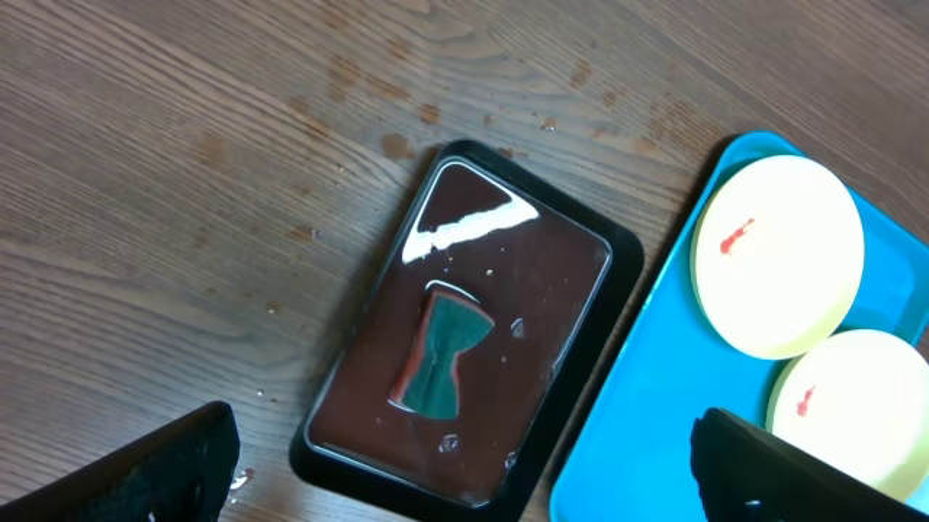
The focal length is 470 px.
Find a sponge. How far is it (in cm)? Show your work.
Position in the image: (456, 325)
Edge pixels: (420, 414), (466, 297)
Size in the image = √((466 − 420)² + (414 − 297)²) = 126 px
True size ≈ 10.0 cm
Distance = focal length × true size / size in the image = 470 × 10.0 / 126 = 37.3 cm
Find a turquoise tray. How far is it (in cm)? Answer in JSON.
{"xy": [678, 374], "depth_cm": 43.4}
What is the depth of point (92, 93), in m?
0.312
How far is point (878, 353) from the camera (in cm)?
46.9
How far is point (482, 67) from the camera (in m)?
0.372
